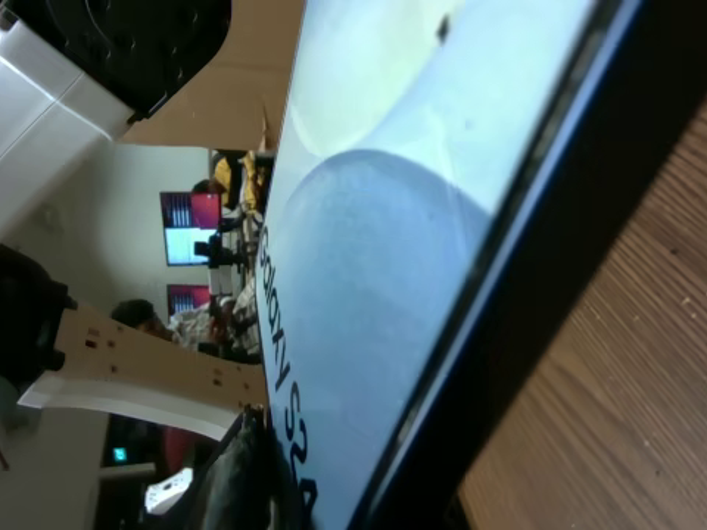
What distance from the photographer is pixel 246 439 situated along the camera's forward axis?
3.11 inches

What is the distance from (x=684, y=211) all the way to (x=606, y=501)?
153 millimetres

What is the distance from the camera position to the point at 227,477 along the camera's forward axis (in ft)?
0.217

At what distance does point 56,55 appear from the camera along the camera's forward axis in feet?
0.523

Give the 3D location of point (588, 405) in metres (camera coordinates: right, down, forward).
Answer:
(0.127, 0.077, 0.268)

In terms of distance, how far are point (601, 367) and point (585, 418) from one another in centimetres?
3.3

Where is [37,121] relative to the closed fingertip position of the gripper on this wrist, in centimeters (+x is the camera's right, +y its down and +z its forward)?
(-11.6, -9.0, 8.1)

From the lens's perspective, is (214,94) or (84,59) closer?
(84,59)

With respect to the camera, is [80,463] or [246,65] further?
[80,463]

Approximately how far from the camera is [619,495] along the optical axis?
24.9 centimetres

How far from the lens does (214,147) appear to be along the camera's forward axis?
80.6 centimetres

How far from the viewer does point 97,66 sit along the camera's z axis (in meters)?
0.163

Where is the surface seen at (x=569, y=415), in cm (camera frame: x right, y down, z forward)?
(12.4, 8.7, 28.3)

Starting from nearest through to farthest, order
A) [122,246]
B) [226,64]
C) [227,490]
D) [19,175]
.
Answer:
[227,490] → [19,175] → [226,64] → [122,246]

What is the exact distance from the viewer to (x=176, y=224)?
7.995 ft

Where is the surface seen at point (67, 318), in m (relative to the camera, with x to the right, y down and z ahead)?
(-0.197, 0.037, 0.313)

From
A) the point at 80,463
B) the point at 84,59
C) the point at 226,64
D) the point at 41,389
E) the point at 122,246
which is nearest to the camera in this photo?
the point at 84,59

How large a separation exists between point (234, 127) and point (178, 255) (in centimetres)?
185.6

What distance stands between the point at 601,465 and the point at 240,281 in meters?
2.181

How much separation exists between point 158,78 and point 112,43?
0.019m

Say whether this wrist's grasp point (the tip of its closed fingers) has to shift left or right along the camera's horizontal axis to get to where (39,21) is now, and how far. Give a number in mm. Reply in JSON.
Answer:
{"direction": "left", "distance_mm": 100}

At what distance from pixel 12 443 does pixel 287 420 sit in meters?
4.522

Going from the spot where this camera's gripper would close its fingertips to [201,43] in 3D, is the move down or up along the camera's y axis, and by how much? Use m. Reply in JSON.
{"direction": "up", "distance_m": 0.113}

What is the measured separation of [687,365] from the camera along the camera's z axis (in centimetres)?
21.4

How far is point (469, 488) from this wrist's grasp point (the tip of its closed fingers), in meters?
0.347

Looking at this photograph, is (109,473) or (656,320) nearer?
(656,320)

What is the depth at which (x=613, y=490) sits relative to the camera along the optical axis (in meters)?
0.253
